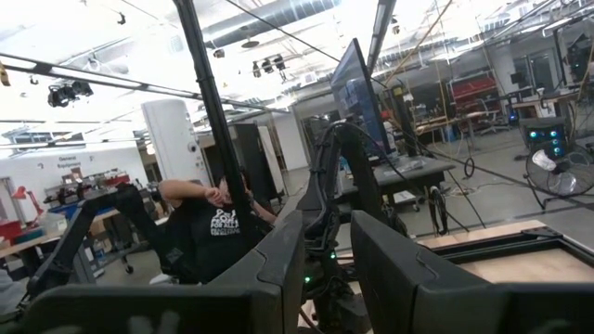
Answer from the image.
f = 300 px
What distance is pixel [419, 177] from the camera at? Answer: 47.3 in.
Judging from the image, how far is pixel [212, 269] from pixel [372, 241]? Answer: 36.9 in.
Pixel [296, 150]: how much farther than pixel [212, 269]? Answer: 155.7 in.
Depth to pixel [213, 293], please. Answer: 1.4 in.
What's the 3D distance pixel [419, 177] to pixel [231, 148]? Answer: 30.7 in.
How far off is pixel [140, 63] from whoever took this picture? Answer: 153.3 in.
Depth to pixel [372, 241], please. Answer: 3.2 in.
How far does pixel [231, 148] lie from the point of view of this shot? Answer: 31.7 in.
